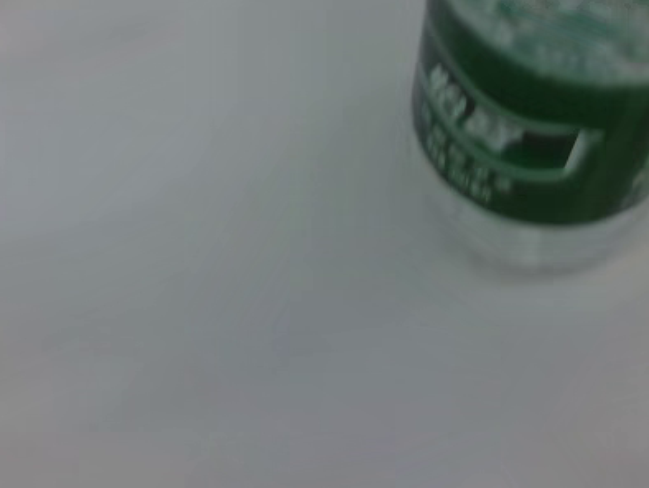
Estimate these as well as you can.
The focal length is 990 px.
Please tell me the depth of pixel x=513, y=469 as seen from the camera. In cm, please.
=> Approximately 21.9 centimeters
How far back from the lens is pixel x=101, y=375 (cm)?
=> Approximately 22.9 centimeters
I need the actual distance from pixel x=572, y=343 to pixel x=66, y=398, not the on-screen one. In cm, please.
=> Approximately 11.5 centimeters
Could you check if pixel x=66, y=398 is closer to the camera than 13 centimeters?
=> No
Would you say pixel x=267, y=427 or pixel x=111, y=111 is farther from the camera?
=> Pixel x=111, y=111
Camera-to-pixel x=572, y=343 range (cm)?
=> Approximately 23.1 centimeters
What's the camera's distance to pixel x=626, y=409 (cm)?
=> Approximately 22.4 centimeters
